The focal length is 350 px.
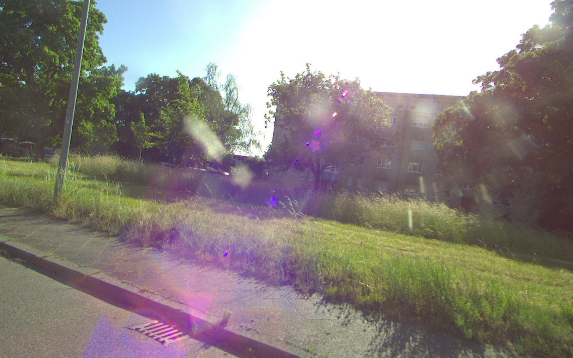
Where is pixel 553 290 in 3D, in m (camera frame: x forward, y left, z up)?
(6.06, -4.60, -1.85)

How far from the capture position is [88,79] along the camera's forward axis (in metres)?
26.8

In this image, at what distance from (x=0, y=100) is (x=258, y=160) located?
2895cm

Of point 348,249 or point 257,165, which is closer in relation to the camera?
point 348,249

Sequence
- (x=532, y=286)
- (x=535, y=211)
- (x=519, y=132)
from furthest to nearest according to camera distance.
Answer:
(x=535, y=211), (x=519, y=132), (x=532, y=286)

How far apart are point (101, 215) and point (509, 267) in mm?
9012

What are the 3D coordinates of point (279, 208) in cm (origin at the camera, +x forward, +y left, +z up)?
(1416, 28, -115)

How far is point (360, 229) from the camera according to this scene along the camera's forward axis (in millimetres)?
11530

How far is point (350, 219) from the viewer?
13.0 meters

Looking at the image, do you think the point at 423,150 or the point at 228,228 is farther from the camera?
the point at 423,150

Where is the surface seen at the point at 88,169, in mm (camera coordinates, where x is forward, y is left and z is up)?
(19580, 11239, 491)

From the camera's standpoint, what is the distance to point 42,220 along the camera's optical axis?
705 centimetres

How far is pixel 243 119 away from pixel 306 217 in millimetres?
34934

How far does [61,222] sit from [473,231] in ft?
40.2

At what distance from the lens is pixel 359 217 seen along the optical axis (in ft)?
44.0

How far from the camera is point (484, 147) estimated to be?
19880mm

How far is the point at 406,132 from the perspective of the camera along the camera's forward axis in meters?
43.0

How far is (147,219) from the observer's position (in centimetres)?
669

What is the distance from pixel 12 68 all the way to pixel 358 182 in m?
36.5

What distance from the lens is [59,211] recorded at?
7464 millimetres

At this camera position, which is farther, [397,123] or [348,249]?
[397,123]

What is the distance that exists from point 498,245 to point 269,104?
24365 millimetres

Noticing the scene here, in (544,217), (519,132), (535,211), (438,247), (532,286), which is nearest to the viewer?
(532,286)
